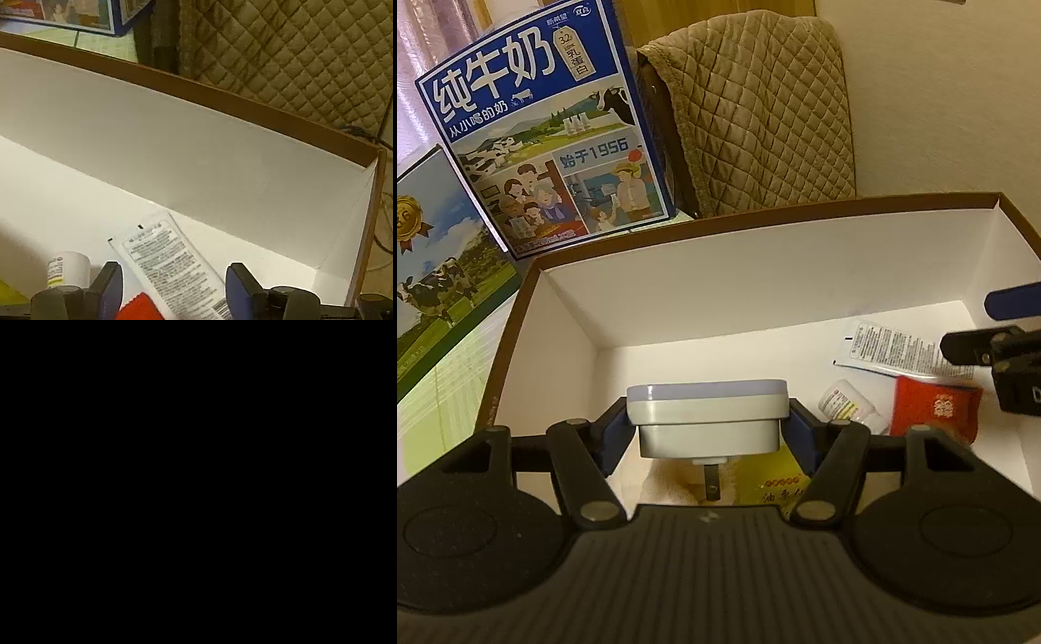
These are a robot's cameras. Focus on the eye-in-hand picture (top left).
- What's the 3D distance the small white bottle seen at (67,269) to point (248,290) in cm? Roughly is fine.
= 16
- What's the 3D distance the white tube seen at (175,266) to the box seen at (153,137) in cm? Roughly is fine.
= 8
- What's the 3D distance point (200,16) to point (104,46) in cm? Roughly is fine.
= 16
